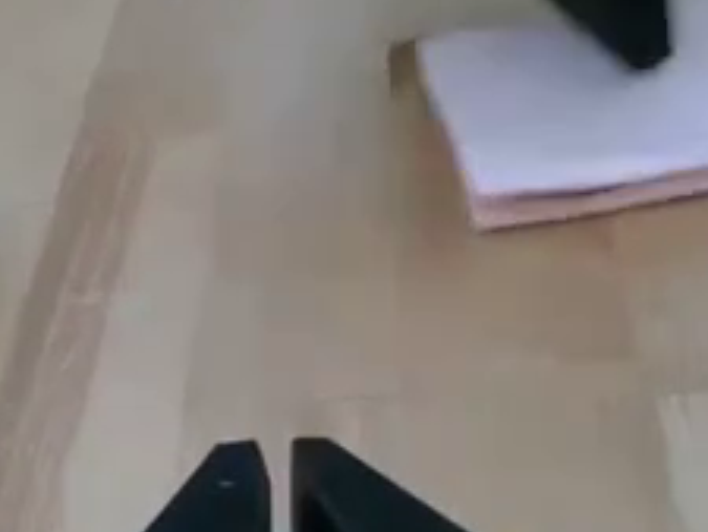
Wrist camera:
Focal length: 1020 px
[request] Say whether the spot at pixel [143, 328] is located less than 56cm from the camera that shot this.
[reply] yes
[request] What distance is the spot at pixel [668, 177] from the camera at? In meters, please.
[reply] about 0.238m
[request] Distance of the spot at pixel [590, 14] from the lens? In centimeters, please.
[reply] about 26.5cm
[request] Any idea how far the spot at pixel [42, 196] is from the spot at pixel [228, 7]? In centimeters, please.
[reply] about 9.9cm
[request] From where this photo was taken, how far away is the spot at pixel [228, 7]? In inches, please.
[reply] about 13.3in
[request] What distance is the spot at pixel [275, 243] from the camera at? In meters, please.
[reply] about 0.248m
